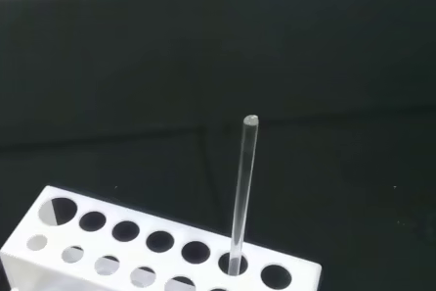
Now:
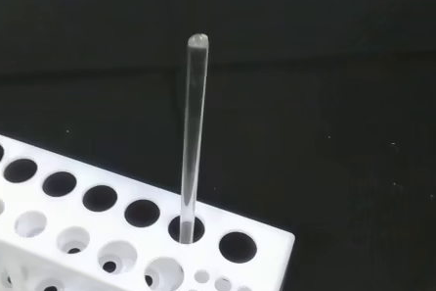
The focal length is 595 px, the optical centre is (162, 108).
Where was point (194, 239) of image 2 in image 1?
[240, 272]
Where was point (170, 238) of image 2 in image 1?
[221, 272]
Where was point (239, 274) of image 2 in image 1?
out of view
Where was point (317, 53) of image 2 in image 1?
[324, 111]
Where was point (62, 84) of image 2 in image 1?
[106, 147]
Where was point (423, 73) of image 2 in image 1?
[417, 125]
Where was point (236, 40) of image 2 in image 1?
[253, 102]
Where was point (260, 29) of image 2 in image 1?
[273, 92]
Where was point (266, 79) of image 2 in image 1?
[282, 135]
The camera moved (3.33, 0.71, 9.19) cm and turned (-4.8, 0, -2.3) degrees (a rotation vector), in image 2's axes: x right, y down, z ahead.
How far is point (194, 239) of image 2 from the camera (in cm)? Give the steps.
In image 1: (240, 272)
Lens distortion: small
Corrected for the turn = (240, 272) rotated by (4.8, 0, 2.3) degrees = (233, 222)
Shift in x = 233 - 194 = 39 px
Pixels from centre = 233 - 162 = 71 px
Depth = (focal length · move right - pixels from centre · move ahead) / shift = (595 · 3.33 - 71 · 9.19) / 39 = (1981.35 - 652.49) / 39 = 1328.86 / 39 = 34.1 cm
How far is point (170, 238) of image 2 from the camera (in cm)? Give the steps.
In image 1: (221, 272)
Lens distortion: small
Corrected for the turn = (221, 272) rotated by (4.8, 0, 2.3) degrees = (214, 222)
Shift in x = 214 - 170 = 44 px
Pixels from centre = 214 - 162 = 52 px
Depth = (focal length · move right - pixels from centre · move ahead) / shift = (595 · 3.33 - 52 · 9.19) / 44 = (1981.35 - 477.88) / 44 = 1503.47 / 44 = 34.2 cm
